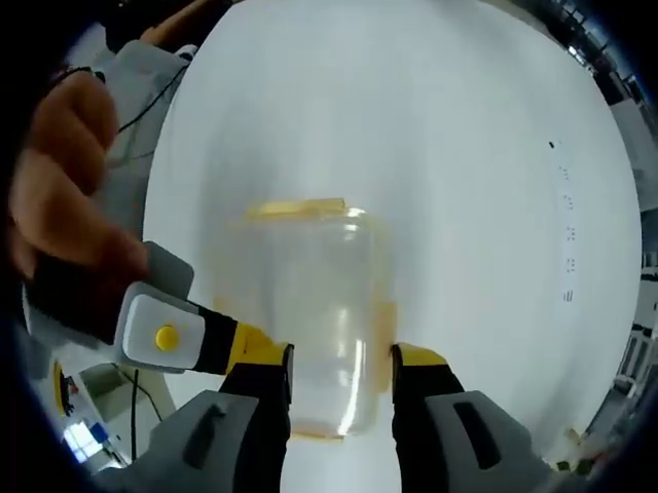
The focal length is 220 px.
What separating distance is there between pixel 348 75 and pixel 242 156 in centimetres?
15.4

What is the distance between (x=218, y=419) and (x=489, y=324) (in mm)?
227

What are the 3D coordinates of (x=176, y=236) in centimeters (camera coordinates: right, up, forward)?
(-19.4, 1.6, 20.9)

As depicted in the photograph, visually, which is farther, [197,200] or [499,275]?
[197,200]

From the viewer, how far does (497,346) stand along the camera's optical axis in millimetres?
167

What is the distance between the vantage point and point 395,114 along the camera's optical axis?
0.19 metres

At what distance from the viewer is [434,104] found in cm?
18.3

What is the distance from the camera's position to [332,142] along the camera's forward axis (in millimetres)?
194

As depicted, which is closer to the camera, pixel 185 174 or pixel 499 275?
pixel 499 275

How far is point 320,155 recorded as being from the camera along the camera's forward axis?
19.4 cm

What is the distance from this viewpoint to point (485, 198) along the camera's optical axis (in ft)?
0.58

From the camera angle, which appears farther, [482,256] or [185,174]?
[185,174]

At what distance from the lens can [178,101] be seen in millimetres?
221

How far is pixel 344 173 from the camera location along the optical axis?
0.19 metres

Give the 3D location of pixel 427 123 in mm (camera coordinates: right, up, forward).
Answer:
(92, 131, 184)

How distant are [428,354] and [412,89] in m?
0.25

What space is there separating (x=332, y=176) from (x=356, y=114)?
2.96 inches

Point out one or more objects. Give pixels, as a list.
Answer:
- container (308,298)
